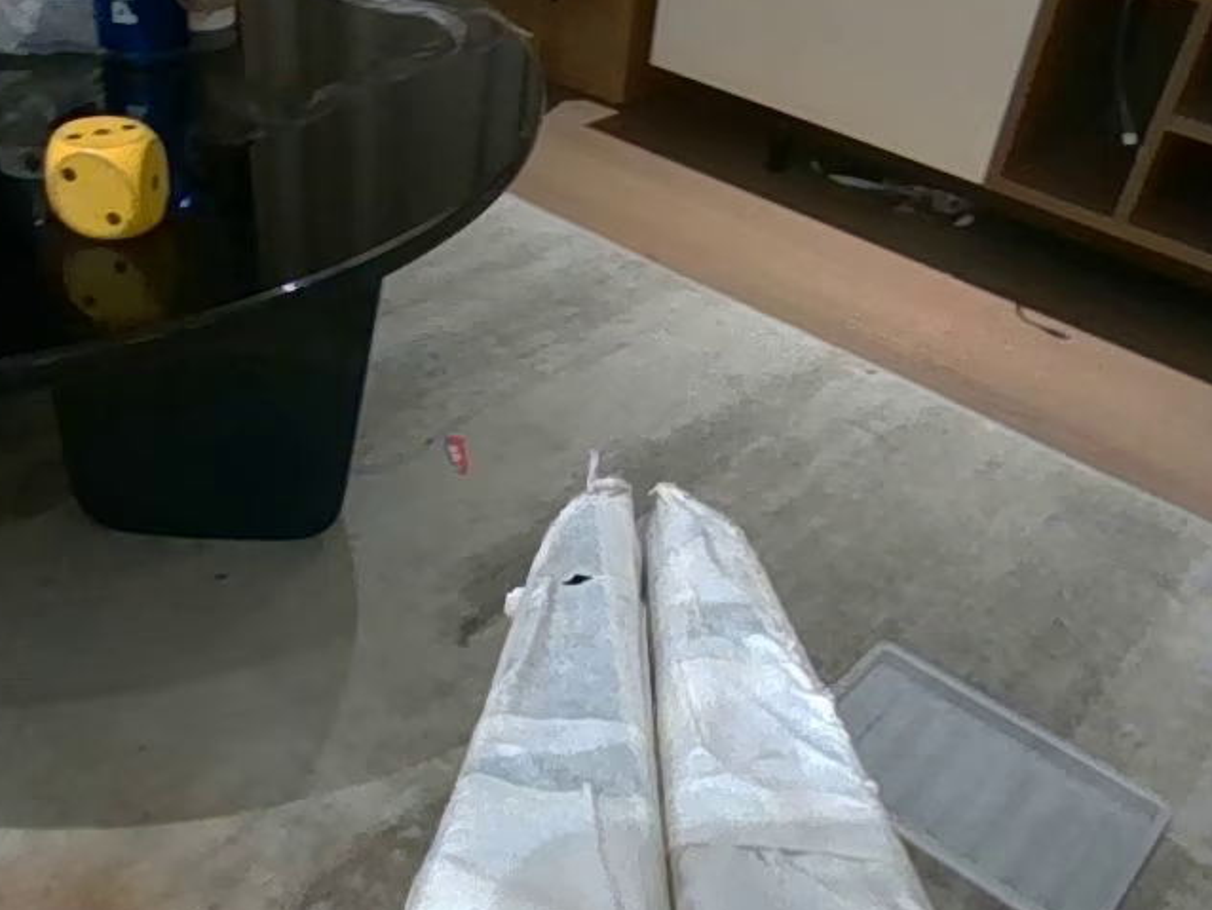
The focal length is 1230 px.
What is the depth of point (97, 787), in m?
0.92
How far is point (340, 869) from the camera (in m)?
0.88
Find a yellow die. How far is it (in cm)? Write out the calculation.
Pixel: (109, 179)
Edge pixels: (44, 177), (168, 177)
Apparent size = 168 − 44 = 124 px
Real size ≈ 6.2 cm
Depth = focal length × real size ÷ apparent size = 1230 × 6.2 ÷ 124 = 61.5 cm
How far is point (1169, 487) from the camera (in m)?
1.34
